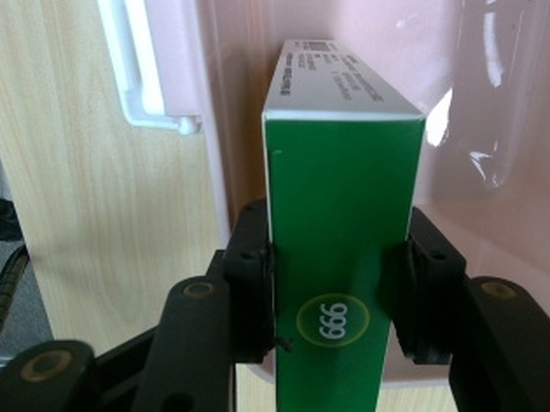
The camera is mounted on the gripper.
The estimated depth of the point at (205, 39) from the camera is 8.4 cm.
Measured in 3D, the distance from the point at (425, 171) to the point at (458, 30) is 7.7 cm.
The point at (287, 233) is at a depth of 8.0 cm.
